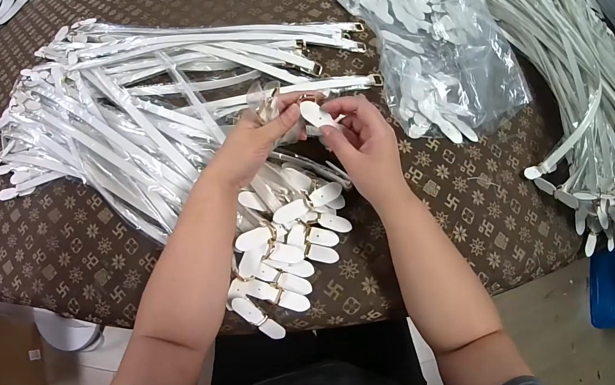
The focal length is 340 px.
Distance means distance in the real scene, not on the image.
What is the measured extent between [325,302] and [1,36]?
110.1 cm

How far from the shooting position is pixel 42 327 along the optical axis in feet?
3.194

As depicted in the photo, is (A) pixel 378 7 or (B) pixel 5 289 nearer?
(B) pixel 5 289

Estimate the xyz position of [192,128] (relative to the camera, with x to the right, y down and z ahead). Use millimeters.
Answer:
(-164, -91, 459)

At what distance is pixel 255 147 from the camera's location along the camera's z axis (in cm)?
35.6

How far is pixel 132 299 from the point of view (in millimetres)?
385

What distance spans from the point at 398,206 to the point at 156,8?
61.7cm

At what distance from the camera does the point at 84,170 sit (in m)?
0.416

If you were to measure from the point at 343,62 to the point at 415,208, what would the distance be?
0.296 meters

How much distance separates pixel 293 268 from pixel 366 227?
110mm

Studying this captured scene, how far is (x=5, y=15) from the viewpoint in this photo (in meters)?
0.644

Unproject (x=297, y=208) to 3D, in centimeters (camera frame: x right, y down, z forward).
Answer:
(-1.1, 1.9, 39.0)

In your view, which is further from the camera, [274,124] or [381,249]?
[381,249]

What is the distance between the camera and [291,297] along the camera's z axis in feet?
1.270

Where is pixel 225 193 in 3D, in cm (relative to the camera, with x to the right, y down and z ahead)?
(-8.7, 0.1, 35.5)

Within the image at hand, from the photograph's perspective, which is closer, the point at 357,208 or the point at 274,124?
the point at 274,124

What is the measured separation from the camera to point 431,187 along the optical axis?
45.6cm

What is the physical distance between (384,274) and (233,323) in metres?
0.196

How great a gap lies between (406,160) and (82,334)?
47.50 inches

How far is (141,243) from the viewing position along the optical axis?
415 mm

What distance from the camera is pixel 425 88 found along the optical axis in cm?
48.9
